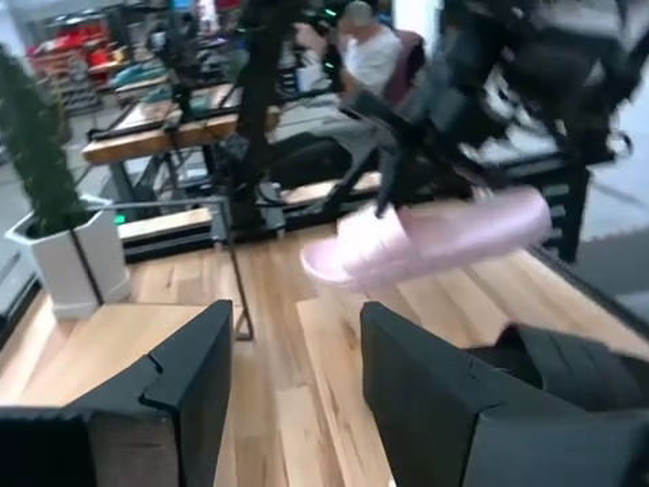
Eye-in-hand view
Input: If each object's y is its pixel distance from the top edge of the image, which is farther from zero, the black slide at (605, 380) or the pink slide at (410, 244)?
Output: the black slide
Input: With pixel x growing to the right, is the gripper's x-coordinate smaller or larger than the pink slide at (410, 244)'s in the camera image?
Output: smaller
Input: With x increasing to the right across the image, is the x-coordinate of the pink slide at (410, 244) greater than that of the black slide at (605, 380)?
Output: no
